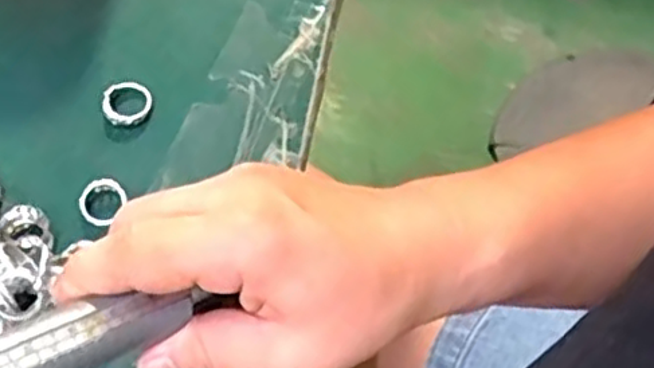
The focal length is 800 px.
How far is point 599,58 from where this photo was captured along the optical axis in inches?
46.24

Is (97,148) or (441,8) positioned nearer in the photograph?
(97,148)

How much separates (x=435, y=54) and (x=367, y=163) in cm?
19.7

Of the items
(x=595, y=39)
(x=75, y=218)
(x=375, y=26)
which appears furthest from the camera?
(x=595, y=39)

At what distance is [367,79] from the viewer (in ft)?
3.943

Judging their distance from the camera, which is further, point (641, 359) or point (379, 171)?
point (379, 171)

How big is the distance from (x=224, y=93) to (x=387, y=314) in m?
0.161

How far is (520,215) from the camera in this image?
0.283 m

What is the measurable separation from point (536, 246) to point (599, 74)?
965 mm

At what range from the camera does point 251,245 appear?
0.778 ft

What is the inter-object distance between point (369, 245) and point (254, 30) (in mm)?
173

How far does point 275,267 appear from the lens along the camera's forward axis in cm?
23.9

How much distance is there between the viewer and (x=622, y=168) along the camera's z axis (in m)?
0.310

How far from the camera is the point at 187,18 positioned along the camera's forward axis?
394 mm

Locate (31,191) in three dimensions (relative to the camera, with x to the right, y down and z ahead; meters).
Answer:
(-0.134, 0.003, 0.358)

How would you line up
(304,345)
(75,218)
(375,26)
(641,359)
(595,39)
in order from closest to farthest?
(641,359) < (304,345) < (75,218) < (375,26) < (595,39)

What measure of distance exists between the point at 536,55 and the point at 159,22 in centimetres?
95.0

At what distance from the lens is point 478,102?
1.233 m

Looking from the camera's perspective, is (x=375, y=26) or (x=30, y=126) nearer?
(x=30, y=126)

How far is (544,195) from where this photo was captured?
293 mm

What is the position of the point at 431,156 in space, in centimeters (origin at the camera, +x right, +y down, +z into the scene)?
(16.1, -4.2, 123.5)

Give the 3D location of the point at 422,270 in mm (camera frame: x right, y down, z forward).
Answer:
(31, 28, 263)

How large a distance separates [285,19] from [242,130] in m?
0.064
